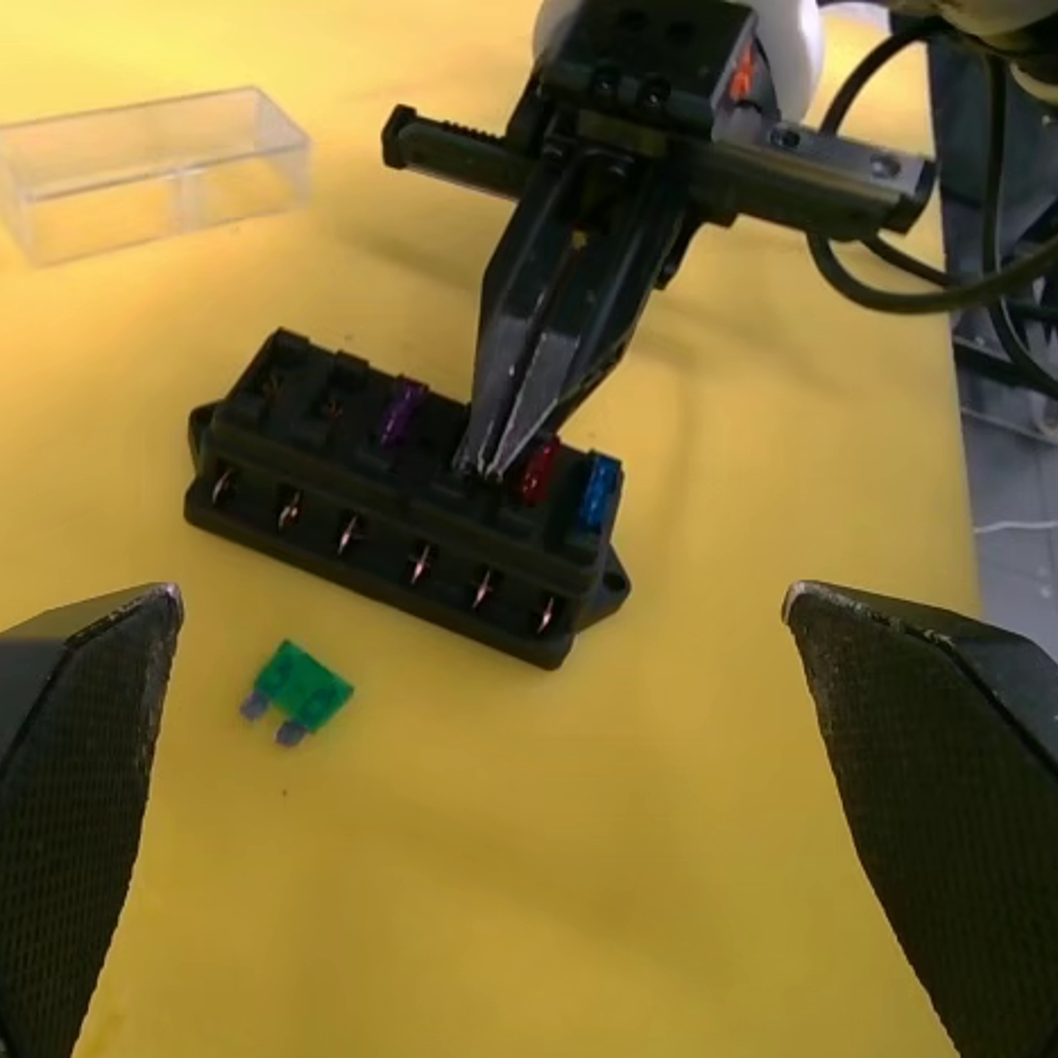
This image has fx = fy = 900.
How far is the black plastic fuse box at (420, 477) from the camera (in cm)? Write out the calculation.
Physical span ≈ 4.8 cm
Opposite edges: (372, 596), (453, 399)
Span in pixels = √((453 − 372)² + (596 − 399)²) = 213 px
Depth = focal length × physical span ÷ span in pixels = 900 × 4.8 ÷ 213 = 20.3 cm
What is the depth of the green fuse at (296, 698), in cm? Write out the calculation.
Physical span ≈ 1.7 cm
Opposite edges: (261, 671), (325, 721)
Span in pixels = √((325 − 261)² + (721 − 671)²) = 81 px
Depth = focal length × physical span ÷ span in pixels = 900 × 1.7 ÷ 81 = 18.9 cm
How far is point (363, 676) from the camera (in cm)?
19.3
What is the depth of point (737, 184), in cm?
18.7
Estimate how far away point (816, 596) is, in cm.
9.5
